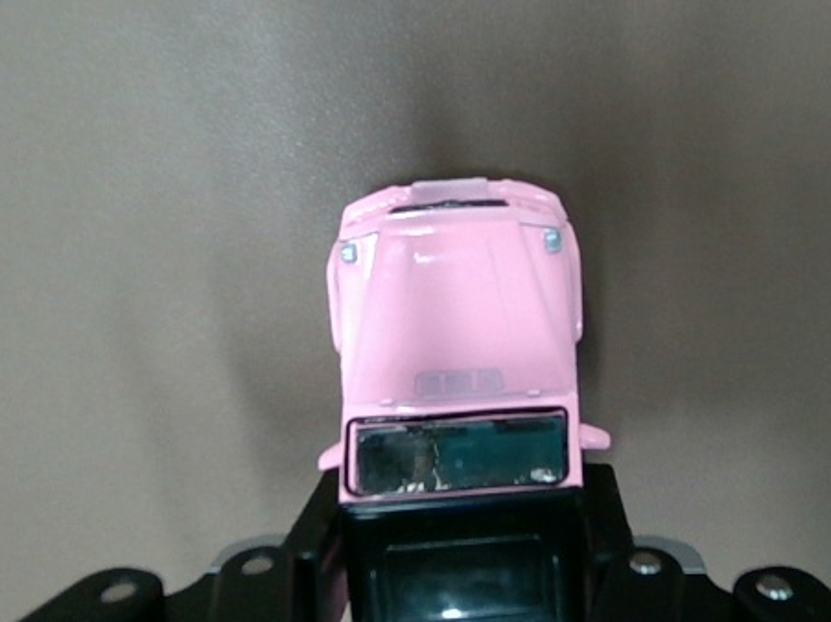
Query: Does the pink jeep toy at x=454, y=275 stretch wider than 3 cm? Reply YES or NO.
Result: YES
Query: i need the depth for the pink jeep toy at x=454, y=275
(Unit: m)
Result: It's about 0.134 m away.
